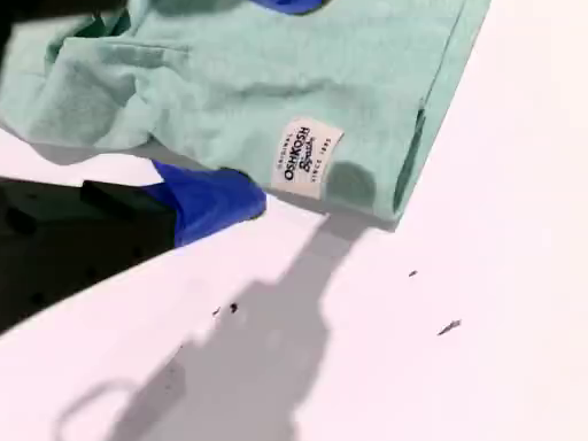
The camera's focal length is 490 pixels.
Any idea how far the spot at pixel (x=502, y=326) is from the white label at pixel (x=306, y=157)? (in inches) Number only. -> 3.1
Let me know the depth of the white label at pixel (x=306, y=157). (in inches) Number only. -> 6.2
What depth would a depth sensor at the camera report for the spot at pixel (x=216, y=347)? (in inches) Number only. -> 6.7
